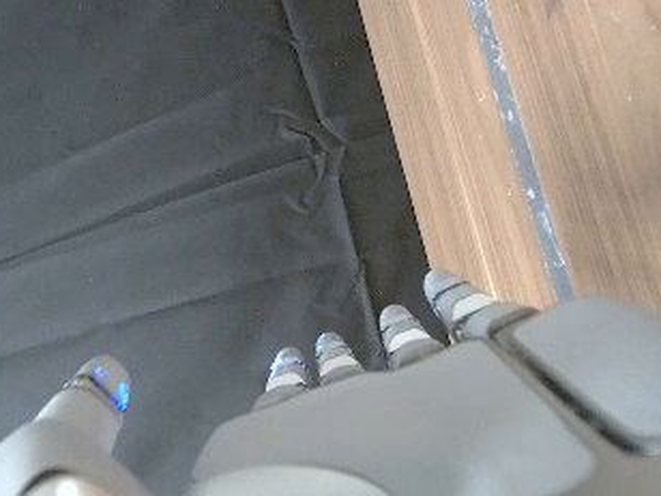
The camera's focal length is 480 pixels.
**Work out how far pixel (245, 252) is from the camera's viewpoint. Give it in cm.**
50.8cm

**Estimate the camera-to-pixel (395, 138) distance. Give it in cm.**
51.2cm

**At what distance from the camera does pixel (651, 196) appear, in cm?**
17.5cm

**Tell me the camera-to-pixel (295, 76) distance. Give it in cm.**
52.8cm

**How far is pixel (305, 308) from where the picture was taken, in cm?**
49.8cm

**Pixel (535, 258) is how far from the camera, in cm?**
26.8cm

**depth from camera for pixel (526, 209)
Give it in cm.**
26.6cm

